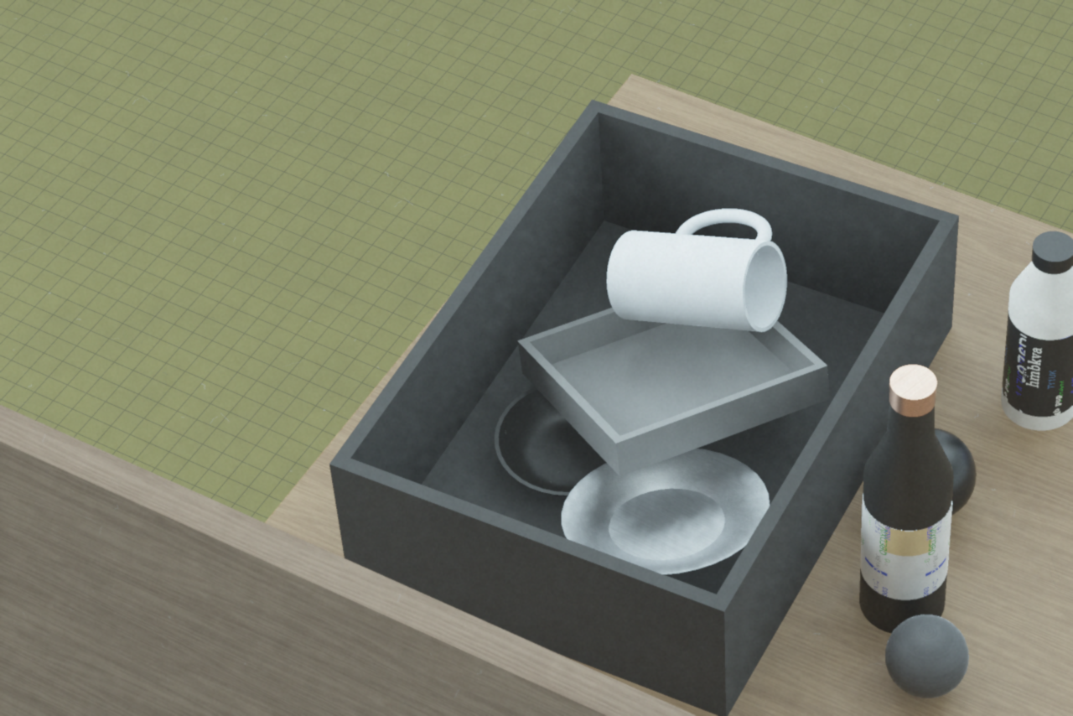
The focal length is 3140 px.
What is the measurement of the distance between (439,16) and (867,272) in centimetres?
128.1

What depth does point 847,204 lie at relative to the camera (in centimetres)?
231.5

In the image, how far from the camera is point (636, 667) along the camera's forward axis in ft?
7.055

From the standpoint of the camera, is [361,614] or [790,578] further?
[790,578]

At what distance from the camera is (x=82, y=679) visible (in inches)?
68.78

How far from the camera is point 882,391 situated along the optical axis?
7.360 ft

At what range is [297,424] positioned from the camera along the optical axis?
3.144 m

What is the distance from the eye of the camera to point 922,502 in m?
2.077

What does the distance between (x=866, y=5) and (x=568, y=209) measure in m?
1.216

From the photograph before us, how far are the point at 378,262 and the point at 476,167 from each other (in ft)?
0.557

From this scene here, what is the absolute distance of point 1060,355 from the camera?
223.9cm

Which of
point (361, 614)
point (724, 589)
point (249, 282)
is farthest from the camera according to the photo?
point (249, 282)

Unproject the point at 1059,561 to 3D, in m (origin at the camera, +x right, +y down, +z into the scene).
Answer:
(0.369, 0.144, 2.217)

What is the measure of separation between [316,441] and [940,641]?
3.733 feet

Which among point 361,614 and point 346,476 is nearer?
point 361,614

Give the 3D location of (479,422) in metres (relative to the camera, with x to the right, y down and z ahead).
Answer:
(-0.042, 0.048, 2.330)

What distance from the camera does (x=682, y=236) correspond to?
2.293m
